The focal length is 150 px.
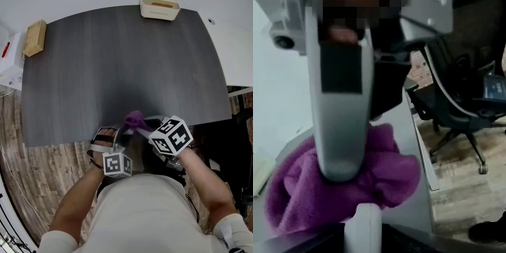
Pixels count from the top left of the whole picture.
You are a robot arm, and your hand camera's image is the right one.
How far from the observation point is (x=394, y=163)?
101mm

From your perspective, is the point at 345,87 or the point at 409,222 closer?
the point at 345,87

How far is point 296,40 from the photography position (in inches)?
4.64

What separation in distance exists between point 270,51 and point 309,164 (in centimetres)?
142.7

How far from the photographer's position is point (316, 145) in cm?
8.4

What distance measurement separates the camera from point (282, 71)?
41.60 inches

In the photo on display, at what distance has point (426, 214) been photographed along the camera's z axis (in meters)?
0.15

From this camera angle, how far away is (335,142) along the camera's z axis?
83mm

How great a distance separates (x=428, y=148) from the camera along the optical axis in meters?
1.20

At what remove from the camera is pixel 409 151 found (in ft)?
0.84

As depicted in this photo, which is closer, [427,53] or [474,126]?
[427,53]

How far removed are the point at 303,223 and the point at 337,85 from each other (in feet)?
0.30

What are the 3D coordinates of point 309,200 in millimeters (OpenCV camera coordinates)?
(-46, 48, 82)

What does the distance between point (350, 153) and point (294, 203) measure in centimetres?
5.2

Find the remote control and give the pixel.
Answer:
(363, 243)

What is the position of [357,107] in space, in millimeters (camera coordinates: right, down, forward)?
(-12, -11, 83)

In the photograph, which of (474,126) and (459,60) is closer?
(459,60)

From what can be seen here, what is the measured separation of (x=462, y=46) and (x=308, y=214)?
2.504ft
